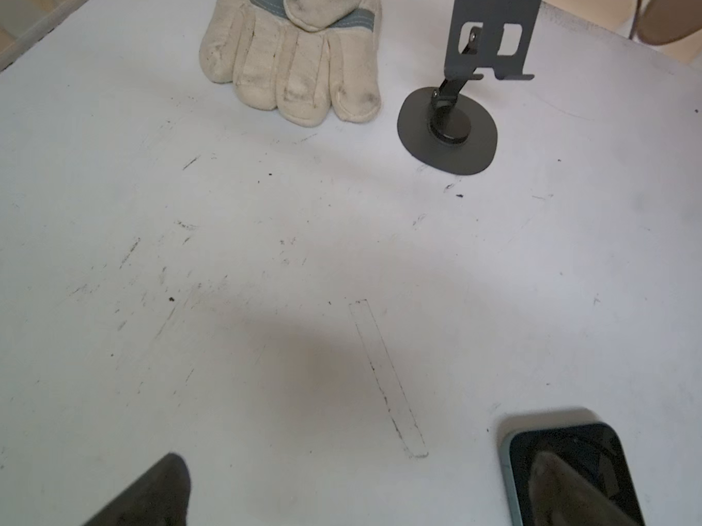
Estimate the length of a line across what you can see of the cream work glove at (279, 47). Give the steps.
True span ≈ 13.4 cm
Opposite edges: (200, 47), (376, 47)
Apparent span = 376 − 200 = 176 px
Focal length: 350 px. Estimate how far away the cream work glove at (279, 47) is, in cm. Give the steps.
Distance = focal length × true span / apparent span = 350 × 13.4 / 176 = 26.6 cm
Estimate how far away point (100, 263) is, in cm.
19.9
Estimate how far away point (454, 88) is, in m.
0.265
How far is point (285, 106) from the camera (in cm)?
24.4
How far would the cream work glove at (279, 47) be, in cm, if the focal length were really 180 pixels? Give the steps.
Distance = focal length × true span / apparent span = 180 × 13.4 / 176 = 13.7 cm
